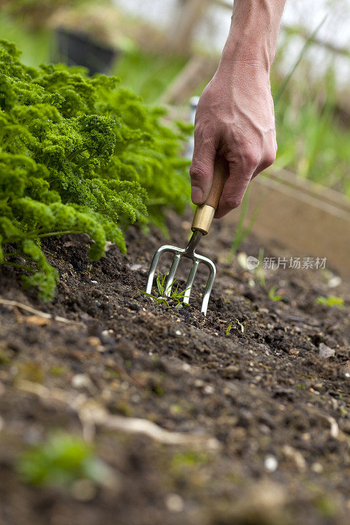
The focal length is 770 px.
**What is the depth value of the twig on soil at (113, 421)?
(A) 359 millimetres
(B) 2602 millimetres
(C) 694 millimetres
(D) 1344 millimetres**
(C) 694 millimetres

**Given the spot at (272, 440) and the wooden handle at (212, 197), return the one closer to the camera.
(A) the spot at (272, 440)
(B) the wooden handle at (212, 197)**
(A) the spot at (272, 440)

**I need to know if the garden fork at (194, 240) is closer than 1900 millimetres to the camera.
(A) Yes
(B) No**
(A) Yes

